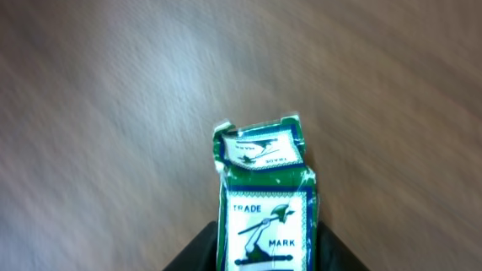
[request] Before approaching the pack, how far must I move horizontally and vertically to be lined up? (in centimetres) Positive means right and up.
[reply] (+0.1, +2.1)
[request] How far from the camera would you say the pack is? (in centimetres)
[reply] 7.8
